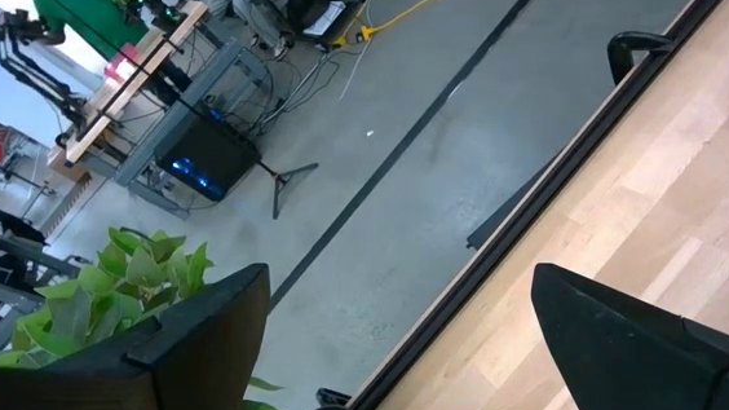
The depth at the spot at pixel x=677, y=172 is 48 cm.
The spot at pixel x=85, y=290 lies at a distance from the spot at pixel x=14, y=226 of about 363 cm.
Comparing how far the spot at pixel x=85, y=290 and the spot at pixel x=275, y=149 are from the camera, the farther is the spot at pixel x=275, y=149.
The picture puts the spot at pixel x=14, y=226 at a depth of 298 cm.
